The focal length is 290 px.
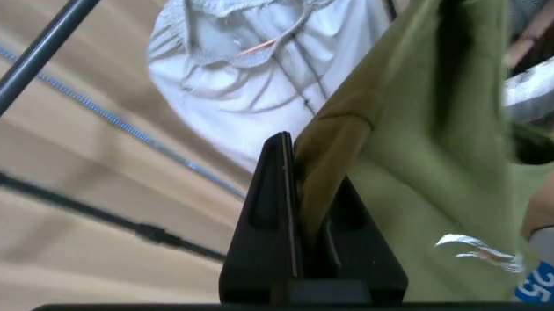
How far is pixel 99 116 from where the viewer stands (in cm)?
57.2

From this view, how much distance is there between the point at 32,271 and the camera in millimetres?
614

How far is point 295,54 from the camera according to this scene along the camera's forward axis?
0.461 metres

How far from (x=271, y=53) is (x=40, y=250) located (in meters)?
0.652

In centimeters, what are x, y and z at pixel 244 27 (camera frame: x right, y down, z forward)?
(-5.7, -21.8, 48.4)

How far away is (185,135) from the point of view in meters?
0.738

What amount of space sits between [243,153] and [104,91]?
0.321 m

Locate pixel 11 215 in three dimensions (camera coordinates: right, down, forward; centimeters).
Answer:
(-53.3, 12.1, 56.2)

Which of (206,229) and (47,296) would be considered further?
(206,229)

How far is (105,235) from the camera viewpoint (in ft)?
2.447

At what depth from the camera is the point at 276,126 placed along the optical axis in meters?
0.665

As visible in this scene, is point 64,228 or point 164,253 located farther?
point 164,253

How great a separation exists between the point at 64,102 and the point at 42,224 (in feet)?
0.965

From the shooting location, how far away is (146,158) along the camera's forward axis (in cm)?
68.2

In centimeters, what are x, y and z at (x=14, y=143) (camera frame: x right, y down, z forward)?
(-47.2, -2.1, 50.3)

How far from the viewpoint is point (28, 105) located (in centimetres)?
48.8

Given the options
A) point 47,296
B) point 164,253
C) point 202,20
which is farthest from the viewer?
point 164,253

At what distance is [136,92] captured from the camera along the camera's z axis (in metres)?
0.607

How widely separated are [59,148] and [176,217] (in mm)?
353

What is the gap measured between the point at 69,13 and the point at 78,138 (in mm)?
299

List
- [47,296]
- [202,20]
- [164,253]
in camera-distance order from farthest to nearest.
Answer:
[164,253]
[47,296]
[202,20]

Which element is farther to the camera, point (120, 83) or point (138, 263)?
point (138, 263)

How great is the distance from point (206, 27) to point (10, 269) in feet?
2.088
